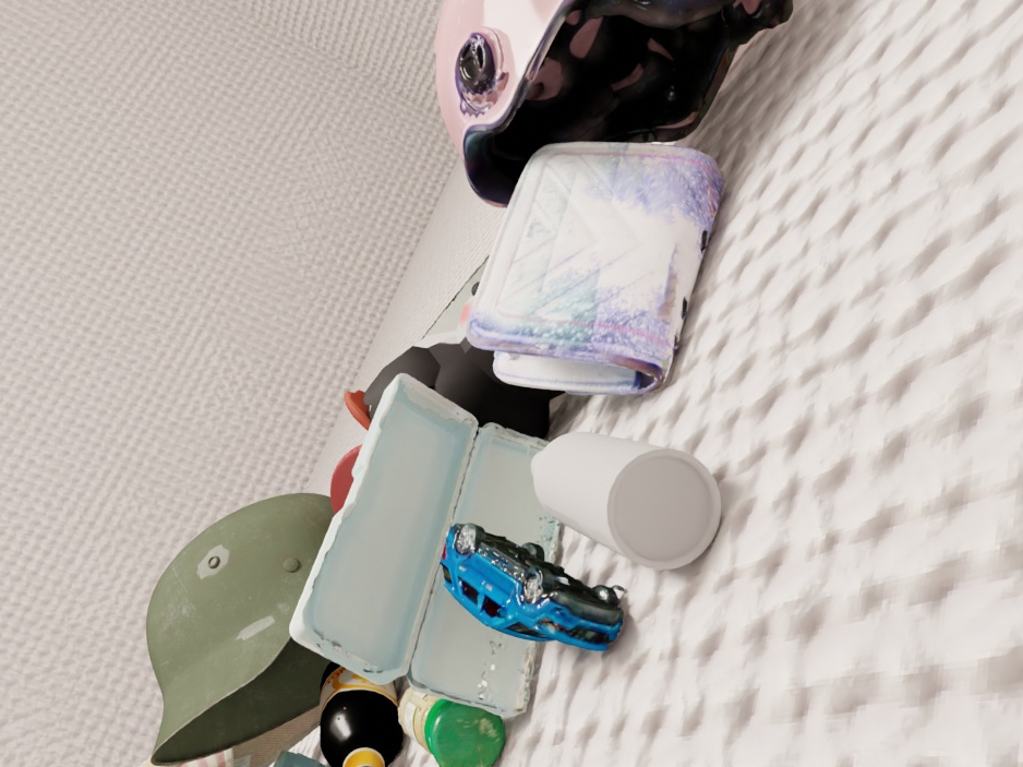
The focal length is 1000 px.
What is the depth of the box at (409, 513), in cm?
59.2
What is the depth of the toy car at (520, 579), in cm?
50.5
